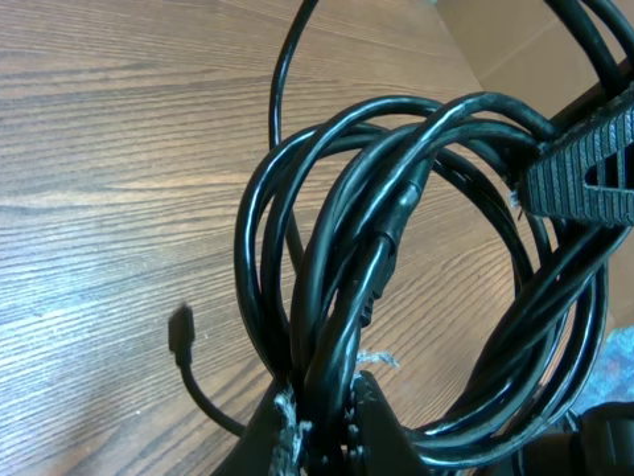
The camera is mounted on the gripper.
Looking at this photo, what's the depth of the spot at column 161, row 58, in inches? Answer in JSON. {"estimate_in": 16}
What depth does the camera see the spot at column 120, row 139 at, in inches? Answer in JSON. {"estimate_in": 14}
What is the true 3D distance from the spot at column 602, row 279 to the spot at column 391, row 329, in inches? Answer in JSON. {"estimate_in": 13}
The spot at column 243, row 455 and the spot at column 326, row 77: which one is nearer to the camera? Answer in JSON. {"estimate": "spot at column 243, row 455"}
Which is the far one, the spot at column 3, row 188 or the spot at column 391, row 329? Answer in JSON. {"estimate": "spot at column 391, row 329"}
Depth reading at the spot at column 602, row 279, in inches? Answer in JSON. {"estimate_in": 5}
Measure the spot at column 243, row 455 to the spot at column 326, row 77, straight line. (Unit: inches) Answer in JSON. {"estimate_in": 22}
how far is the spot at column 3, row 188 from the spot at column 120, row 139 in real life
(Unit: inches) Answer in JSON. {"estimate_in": 4}
